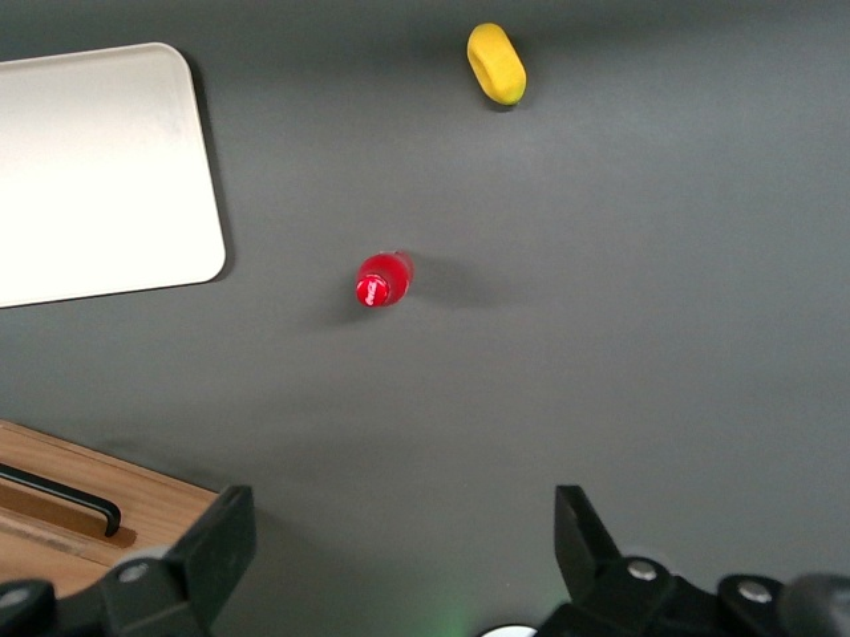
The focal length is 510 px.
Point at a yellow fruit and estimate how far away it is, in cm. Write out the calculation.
Pixel: (496, 63)
Edge pixels: (476, 26), (516, 104)
Span in pixels = √((516 − 476)² + (104 − 26)²) = 88 px
True span ≈ 8.8 cm
Distance from the camera = focal length × true span ÷ span in pixels = 510 × 8.8 ÷ 88 = 51.0 cm
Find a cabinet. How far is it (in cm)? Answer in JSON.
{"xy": [146, 512], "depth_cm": 60.3}
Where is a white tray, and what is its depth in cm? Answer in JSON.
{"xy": [106, 174], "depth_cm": 60.3}
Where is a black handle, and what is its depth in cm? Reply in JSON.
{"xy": [76, 498], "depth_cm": 56.2}
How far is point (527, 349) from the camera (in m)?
0.64
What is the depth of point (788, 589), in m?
0.09
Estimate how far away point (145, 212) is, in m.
0.61
